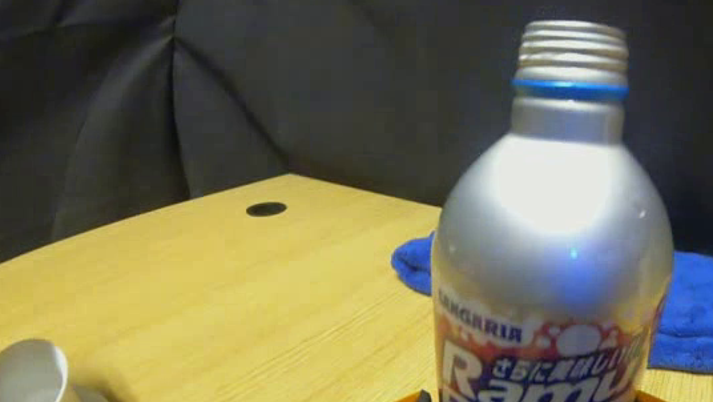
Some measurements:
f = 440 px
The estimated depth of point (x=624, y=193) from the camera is 7.1 cm.
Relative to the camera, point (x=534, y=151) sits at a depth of 7.9 cm.
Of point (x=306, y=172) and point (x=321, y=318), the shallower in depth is point (x=321, y=318).
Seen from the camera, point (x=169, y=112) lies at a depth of 77.2 cm.
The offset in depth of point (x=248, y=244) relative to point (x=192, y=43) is -28.4 cm.
